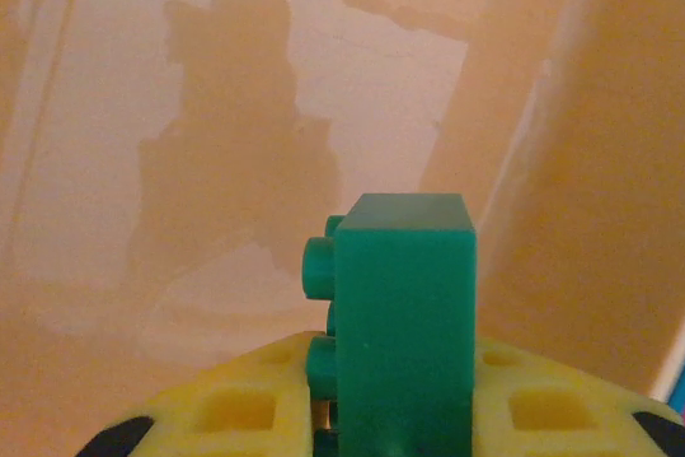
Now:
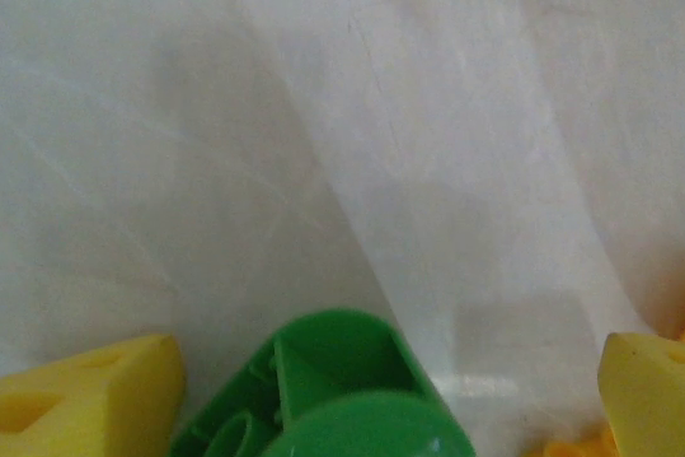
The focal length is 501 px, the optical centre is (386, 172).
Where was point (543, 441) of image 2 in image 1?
out of view
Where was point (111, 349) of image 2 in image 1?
on the gripper
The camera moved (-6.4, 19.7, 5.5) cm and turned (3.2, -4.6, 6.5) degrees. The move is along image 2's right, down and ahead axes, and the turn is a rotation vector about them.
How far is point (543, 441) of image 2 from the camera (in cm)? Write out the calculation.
Match in image 1: out of view, so can't triangulate
Depth ≈ 12.2 cm
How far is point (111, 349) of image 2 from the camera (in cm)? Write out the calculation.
Match in image 1: it moves with the camera, so can't triangulate
Depth ≈ 8.2 cm
